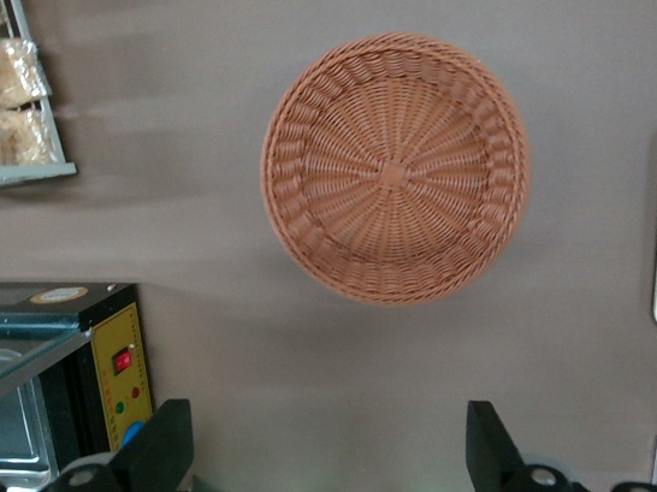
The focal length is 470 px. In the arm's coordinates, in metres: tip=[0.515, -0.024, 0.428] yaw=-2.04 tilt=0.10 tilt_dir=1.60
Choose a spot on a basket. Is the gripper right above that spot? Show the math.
Basket: at (395, 170)
Going straight down, the gripper lands at: (385, 228)
Error right in the image ~ 0.012 m
Error up in the image ~ 0.070 m
Image right, in the arm's axes = (cos(yaw), sin(yaw)) = (cos(-2.04), sin(-2.04)) = (-0.452, -0.892)
Image up, in the arm's axes = (-sin(yaw), cos(yaw)) = (0.892, -0.452)
Move = error right * image right + error up * image up = 0.012 * (-0.452, -0.892) + 0.070 * (0.892, -0.452) = (0.057, -0.042) m
Target = tip + move = (0.515, -0.024) + (0.057, -0.042) = (0.572, -0.066) m
Distance to move = sqrt(0.057**2 + (-0.042)**2) = 0.071 m
Lined up (within 0.02 m)? 0.071 >= 0.02, so no
